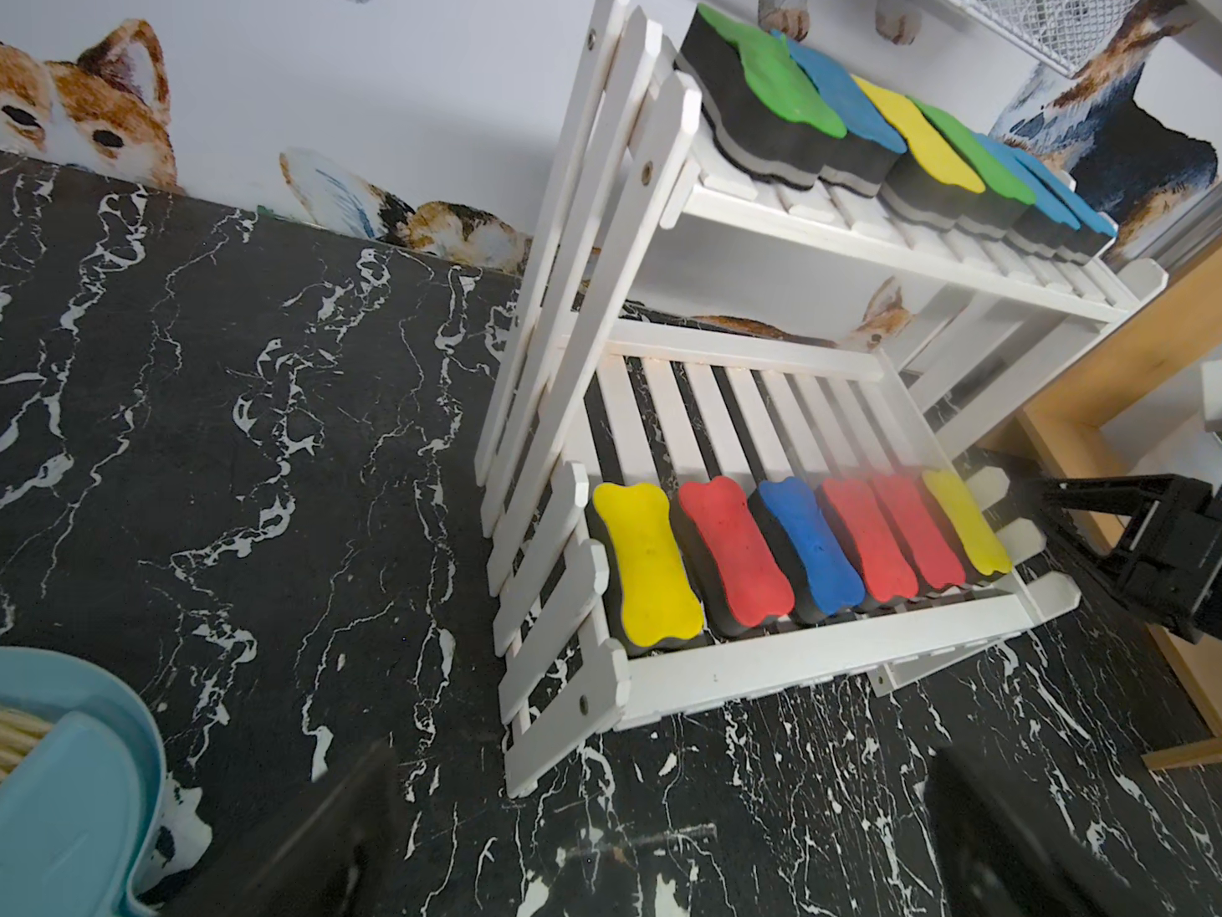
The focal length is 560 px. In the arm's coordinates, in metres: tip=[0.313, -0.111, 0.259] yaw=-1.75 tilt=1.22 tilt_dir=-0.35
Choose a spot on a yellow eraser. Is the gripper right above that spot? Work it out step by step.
Yellow eraser: pixel (664, 616)
Spot straight below the gripper: (450, 900)
Gap right in the image ~ 0.045 m
Gap up in the image ~ 0.081 m
Image right, in the arm's axes = (cos(yaw), sin(yaw)) = (cos(-1.75), sin(-1.75)) = (-0.178, -0.984)
Image up, in the arm's axes = (-sin(yaw), cos(yaw)) = (0.984, -0.178)
Move = gap right * image right + gap up * image up = 0.045 * (-0.178, -0.984) + 0.081 * (0.984, -0.178) = (0.072, -0.059) m
Target = tip + move = (0.313, -0.111) + (0.072, -0.059) = (0.385, -0.170) m
Distance to move = sqrt(0.072**2 + (-0.059)**2) = 0.093 m
Lined up (within 0.02 m)? 0.093 >= 0.02, so no
